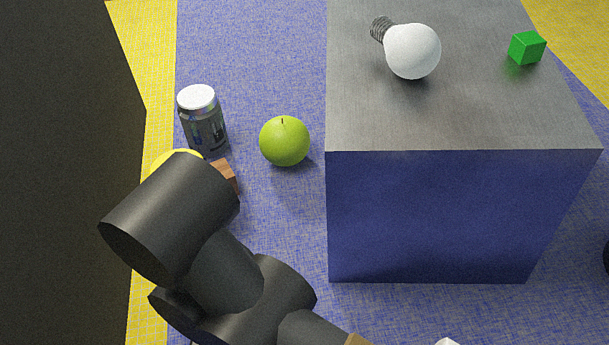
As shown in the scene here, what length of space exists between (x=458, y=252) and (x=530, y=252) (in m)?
0.077

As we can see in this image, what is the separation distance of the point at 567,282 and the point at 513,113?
0.259 meters

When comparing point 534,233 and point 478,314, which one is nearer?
point 534,233

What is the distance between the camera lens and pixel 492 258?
1.716 feet

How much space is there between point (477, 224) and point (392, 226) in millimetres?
87

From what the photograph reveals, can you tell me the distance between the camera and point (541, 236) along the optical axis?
489 millimetres

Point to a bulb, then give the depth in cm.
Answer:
(407, 47), 43.5 cm

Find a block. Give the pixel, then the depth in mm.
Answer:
(526, 47), 463 mm

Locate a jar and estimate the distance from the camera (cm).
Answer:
(202, 120), 67.4 cm

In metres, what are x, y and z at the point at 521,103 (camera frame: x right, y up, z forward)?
(0.205, 0.065, 0.438)

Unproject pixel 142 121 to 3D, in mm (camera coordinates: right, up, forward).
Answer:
(-656, 205, 1886)

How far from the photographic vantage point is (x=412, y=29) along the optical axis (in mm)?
438

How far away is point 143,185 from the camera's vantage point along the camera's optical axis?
0.329 m

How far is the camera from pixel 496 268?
21.19 inches

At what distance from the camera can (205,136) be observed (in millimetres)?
696

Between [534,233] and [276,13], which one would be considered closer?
[534,233]

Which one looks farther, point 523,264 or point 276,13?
point 276,13

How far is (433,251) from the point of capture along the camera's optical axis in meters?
0.518

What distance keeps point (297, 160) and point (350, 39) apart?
0.713 ft

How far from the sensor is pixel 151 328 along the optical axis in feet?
4.342
